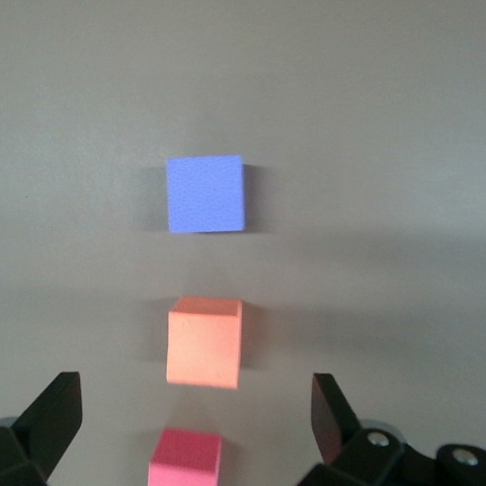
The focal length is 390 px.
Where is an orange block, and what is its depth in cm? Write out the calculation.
Position in the image: (204, 341)
Edges: (167, 340), (240, 344)
Size in pixels = √((240 − 167)² + (344 − 340)²) = 73 px
True size ≈ 6.2 cm
Distance from the camera = focal length × true size / size in pixels = 390 × 6.2 / 73 = 33.1 cm
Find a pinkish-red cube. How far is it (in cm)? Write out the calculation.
Position in the image: (186, 458)
Edges: (152, 457), (220, 457)
Size in pixels = 220 − 152 = 68 px
True size ≈ 6.4 cm
Distance from the camera = focal length × true size / size in pixels = 390 × 6.4 / 68 = 36.7 cm
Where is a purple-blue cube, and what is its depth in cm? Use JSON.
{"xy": [206, 192], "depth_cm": 31.7}
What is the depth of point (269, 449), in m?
0.399
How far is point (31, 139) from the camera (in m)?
0.384
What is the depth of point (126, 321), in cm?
39.8
